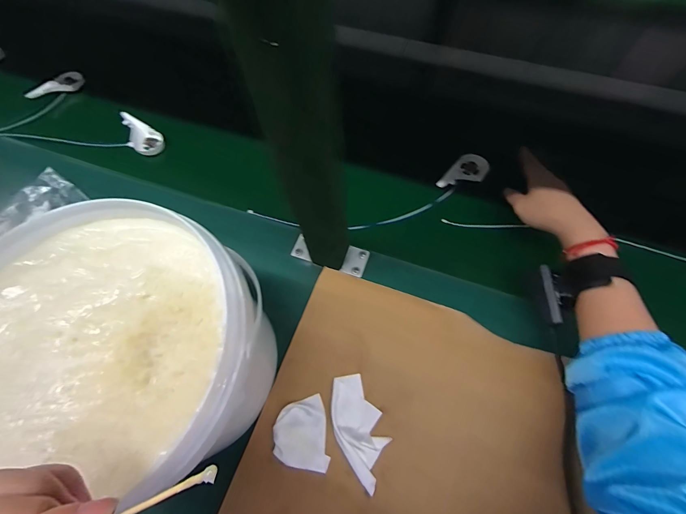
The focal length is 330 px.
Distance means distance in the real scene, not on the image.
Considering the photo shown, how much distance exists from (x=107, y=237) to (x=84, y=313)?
0.224 feet

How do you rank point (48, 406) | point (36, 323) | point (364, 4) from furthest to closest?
point (364, 4), point (36, 323), point (48, 406)

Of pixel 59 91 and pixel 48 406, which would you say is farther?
pixel 59 91

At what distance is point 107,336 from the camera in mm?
237

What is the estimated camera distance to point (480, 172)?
0.497 meters

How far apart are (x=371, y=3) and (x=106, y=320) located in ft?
3.976

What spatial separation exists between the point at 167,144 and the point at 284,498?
548 millimetres

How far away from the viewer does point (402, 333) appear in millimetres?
393

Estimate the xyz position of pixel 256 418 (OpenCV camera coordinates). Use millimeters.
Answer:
(-97, 181, 364)

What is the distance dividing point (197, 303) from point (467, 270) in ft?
1.216

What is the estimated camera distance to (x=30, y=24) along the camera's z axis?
0.692 meters

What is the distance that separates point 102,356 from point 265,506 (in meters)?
0.230

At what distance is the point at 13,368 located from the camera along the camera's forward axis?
0.233 meters

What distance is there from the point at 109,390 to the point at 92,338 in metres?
0.042

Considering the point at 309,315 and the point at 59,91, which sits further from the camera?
the point at 59,91

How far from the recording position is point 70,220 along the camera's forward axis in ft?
0.908

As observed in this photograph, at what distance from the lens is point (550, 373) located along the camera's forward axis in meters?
0.359

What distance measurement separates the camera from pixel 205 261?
261 mm

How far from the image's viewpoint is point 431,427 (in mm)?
371

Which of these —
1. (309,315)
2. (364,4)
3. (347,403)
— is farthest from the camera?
(364,4)

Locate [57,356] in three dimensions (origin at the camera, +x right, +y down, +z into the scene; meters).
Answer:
(-0.203, 0.071, 0.232)

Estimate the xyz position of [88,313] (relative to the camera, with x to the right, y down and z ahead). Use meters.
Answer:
(-0.191, 0.043, 0.246)

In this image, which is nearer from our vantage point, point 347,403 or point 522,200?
point 347,403
